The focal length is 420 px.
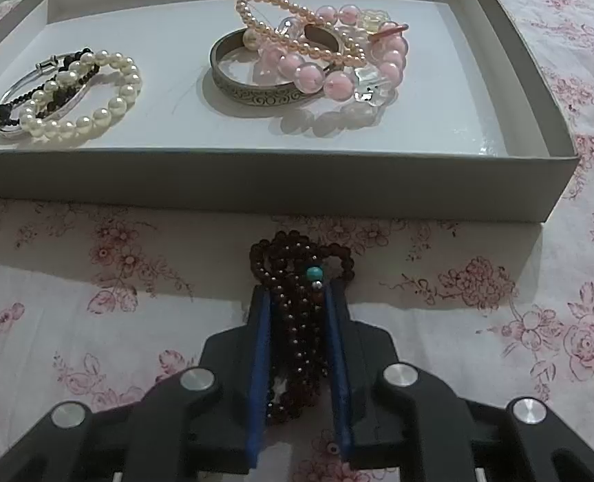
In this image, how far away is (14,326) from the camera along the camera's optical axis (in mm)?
131

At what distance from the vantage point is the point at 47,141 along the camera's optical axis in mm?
184

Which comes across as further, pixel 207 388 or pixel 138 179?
pixel 138 179

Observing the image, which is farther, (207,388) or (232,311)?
(232,311)

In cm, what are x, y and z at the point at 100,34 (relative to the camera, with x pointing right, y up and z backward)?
(-13.8, 14.0, -24.5)

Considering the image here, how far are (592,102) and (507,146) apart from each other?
0.258ft

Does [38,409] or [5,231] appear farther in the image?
[5,231]

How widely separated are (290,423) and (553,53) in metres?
0.242

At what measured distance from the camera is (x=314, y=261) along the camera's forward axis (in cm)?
13.1

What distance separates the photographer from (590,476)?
4.9 cm

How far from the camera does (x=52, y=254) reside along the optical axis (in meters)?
0.148

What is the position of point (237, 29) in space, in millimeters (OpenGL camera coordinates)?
(-32, 113, -206)

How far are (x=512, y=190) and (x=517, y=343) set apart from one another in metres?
0.049

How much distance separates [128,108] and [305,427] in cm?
16.6

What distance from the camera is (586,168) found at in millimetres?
153

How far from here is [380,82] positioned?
174 mm

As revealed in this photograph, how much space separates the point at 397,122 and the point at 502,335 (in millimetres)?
100

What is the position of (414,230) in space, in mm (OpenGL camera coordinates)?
(41, 3, -144)

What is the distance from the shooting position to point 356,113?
0.178m

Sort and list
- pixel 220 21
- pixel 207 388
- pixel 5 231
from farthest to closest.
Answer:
1. pixel 220 21
2. pixel 5 231
3. pixel 207 388

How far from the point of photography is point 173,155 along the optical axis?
126 millimetres

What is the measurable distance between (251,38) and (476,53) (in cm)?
12.3

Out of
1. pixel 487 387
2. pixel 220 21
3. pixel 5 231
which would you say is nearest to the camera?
pixel 487 387
